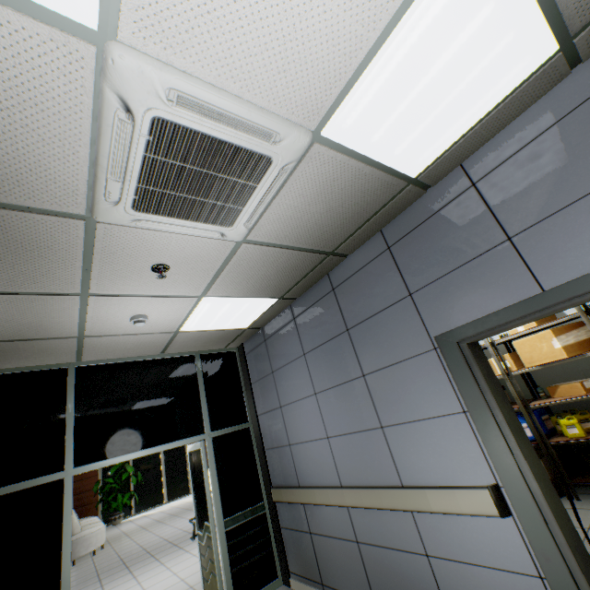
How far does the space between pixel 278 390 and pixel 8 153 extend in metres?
3.59

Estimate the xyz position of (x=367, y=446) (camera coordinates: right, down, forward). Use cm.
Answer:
(71, 148, 289)

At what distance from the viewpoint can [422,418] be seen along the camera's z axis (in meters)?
2.44

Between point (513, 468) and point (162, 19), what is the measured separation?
117 inches

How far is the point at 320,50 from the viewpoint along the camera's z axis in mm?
1287

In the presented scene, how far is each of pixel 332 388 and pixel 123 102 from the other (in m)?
2.99

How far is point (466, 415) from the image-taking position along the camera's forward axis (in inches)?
85.4

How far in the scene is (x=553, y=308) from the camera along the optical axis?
1785 mm

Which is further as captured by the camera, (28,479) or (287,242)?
(28,479)

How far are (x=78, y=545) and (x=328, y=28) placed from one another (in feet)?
39.4

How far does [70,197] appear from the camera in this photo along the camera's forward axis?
1.62 m

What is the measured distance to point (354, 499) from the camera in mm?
2926

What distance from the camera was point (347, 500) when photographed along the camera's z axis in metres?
3.00

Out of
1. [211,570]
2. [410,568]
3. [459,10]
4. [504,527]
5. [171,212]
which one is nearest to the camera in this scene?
[459,10]

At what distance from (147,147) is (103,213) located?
0.55 m

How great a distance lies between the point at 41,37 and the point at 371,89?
1373 mm

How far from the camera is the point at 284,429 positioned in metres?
4.01

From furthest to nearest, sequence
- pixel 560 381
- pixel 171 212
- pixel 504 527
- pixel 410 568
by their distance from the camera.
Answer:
pixel 560 381 > pixel 410 568 > pixel 504 527 > pixel 171 212

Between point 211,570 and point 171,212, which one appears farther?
point 211,570

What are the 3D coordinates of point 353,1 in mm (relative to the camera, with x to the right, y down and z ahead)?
(230, -1156, 1161)

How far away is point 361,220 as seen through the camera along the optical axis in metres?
2.59

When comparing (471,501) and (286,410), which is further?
(286,410)

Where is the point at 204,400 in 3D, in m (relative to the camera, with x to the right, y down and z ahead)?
(-1.37, 1.59, 4.44)
